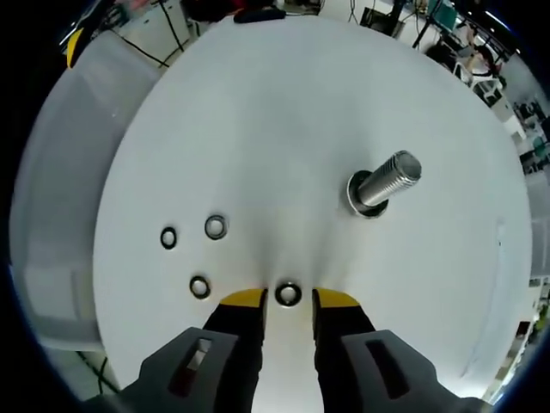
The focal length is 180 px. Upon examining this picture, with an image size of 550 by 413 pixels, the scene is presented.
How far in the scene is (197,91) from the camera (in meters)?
0.166

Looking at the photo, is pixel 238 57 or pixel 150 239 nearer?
pixel 150 239

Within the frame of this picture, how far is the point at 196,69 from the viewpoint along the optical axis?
0.178 metres

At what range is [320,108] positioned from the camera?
0.519 ft

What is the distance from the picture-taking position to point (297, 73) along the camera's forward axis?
171 mm

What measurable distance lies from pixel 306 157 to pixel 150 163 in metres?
0.153

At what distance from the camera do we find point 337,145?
0.149 meters

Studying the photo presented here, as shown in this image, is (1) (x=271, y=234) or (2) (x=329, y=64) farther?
(2) (x=329, y=64)

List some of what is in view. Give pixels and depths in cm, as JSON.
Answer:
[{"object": "small washer", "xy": [288, 294], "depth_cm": 12.3}]

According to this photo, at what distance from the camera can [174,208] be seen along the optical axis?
0.136m

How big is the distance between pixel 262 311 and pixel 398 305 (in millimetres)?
122

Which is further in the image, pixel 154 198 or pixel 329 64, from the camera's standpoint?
pixel 329 64

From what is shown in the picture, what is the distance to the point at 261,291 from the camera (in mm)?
98

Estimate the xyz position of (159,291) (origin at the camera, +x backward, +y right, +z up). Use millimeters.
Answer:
(-120, -105, -70)

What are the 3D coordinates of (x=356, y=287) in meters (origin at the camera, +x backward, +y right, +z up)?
(-0.124, 0.058, -0.060)

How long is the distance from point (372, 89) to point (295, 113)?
118 mm

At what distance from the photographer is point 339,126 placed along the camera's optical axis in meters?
0.154

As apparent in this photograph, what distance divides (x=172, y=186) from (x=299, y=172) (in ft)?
0.365
